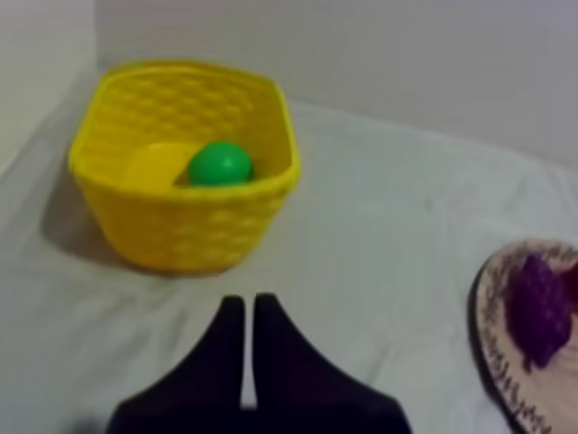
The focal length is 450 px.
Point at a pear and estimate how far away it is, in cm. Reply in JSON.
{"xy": [219, 163], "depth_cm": 44.3}
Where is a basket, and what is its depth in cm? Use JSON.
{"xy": [185, 225], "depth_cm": 34.1}
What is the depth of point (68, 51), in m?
0.583
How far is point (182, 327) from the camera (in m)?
0.366
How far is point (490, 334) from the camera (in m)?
0.371
